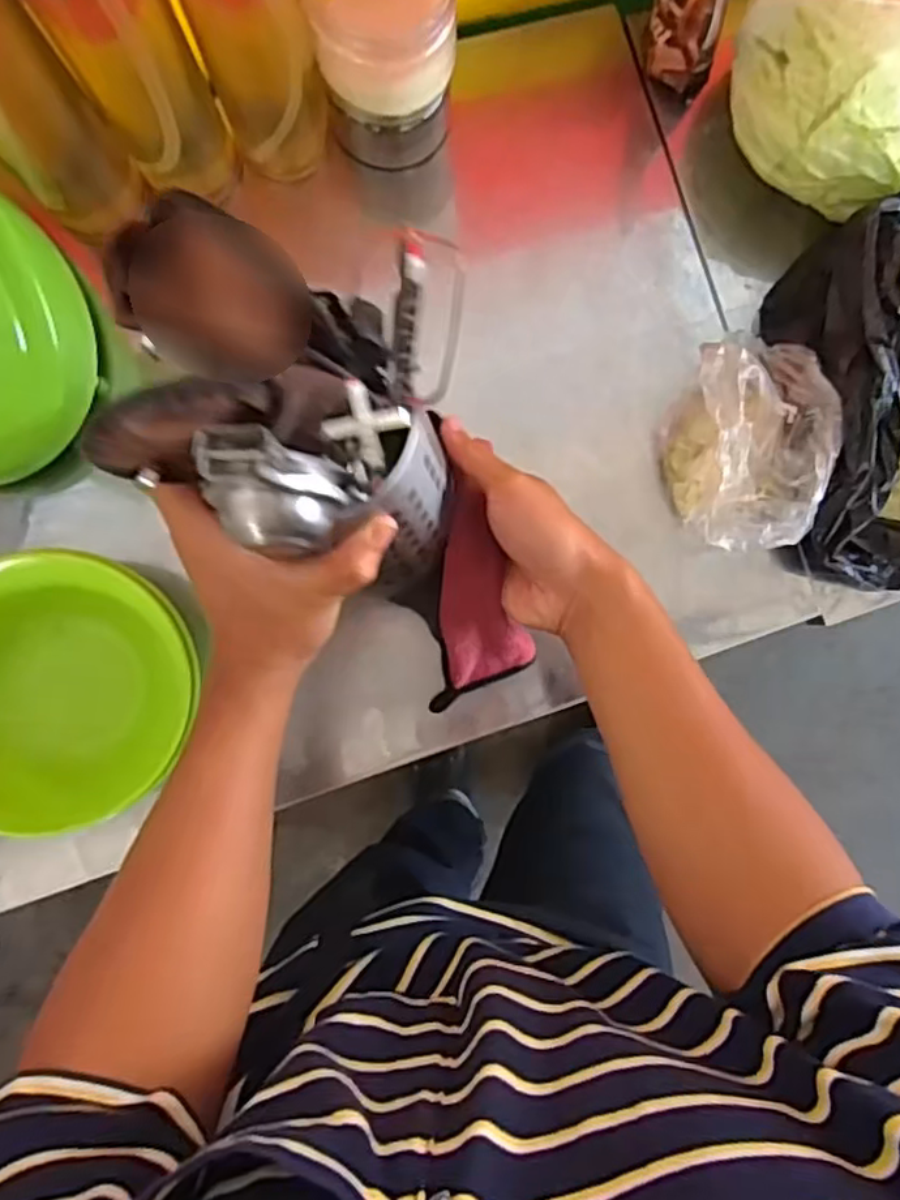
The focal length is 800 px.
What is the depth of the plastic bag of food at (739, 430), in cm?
57.1
